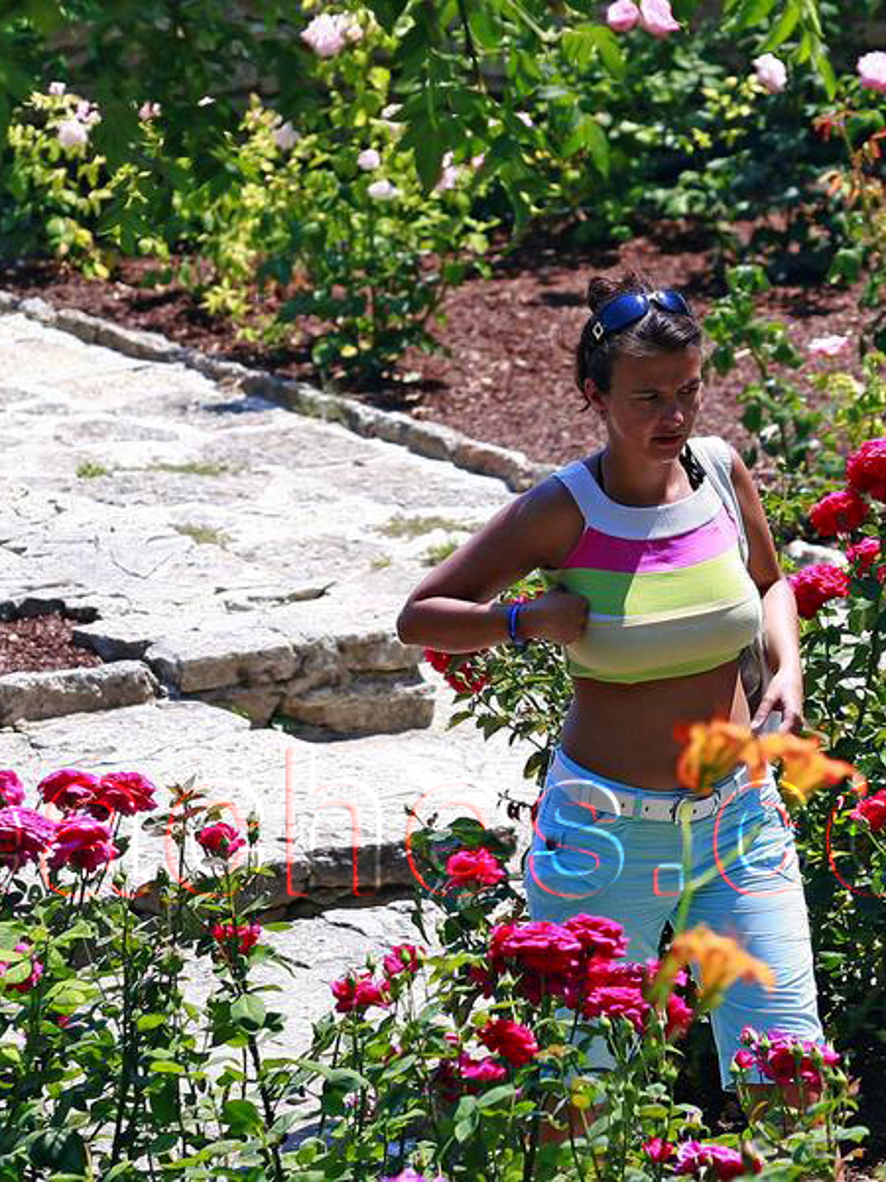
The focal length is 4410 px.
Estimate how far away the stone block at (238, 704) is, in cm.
1197.7
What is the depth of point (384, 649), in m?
12.180
